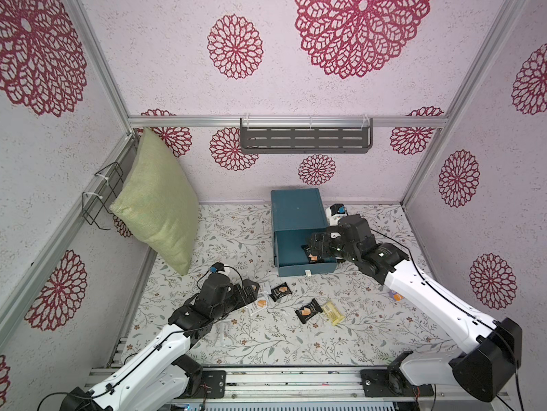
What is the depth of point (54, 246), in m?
0.625
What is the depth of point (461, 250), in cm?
92.6
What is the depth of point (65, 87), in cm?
68.5
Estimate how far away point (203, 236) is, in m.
1.117
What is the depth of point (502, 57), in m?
0.767
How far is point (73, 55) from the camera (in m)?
0.716
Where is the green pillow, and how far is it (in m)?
(165, 220), 0.859 m
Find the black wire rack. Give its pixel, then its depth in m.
(97, 206), 0.770 m
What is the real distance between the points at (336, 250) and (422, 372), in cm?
33.5
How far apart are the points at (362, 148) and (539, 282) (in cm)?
63.8
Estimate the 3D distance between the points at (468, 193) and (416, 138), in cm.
30.5
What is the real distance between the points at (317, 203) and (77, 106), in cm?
79.0
